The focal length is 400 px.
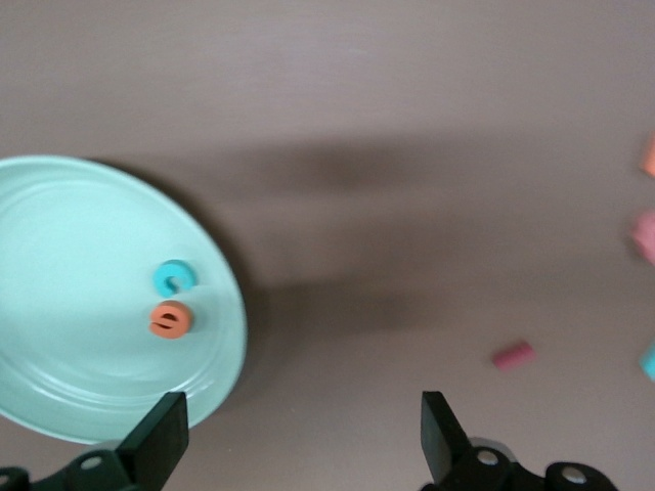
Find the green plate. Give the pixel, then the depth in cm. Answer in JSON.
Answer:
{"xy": [62, 339], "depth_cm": 26.1}

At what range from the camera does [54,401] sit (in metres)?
0.270

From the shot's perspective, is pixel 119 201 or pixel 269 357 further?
pixel 269 357

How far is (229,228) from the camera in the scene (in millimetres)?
244

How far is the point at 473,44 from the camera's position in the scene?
0.211m

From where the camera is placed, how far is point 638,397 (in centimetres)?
29.7

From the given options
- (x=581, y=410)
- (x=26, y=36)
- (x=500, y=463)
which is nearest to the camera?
(x=500, y=463)

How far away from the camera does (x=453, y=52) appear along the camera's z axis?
212 millimetres

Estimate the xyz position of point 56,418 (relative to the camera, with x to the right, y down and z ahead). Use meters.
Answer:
(-0.188, 0.116, 0.269)

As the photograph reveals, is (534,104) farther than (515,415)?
No

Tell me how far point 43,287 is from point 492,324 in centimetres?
29.6

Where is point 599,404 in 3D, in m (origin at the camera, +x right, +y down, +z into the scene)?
(0.204, 0.118, 0.299)

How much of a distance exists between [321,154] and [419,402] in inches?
7.67

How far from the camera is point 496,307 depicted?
26.8cm

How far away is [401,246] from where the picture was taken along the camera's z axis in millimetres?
251

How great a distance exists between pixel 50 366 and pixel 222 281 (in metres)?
0.144

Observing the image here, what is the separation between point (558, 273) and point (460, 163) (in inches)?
4.05

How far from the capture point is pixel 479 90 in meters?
0.219
